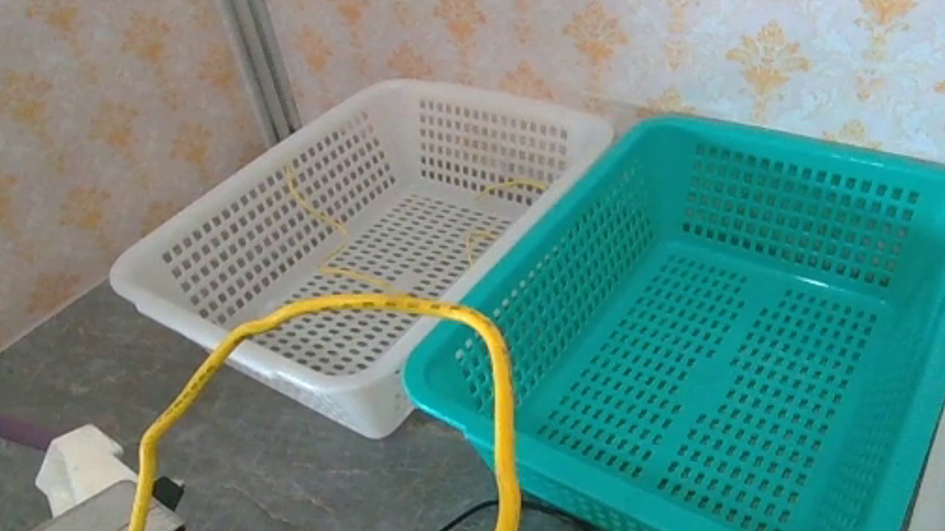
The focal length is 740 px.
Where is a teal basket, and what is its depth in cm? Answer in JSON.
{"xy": [735, 318], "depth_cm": 56.4}
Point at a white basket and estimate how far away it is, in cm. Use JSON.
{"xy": [409, 164], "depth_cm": 74.2}
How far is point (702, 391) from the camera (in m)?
0.517
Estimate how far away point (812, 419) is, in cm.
48.8
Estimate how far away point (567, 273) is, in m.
0.535
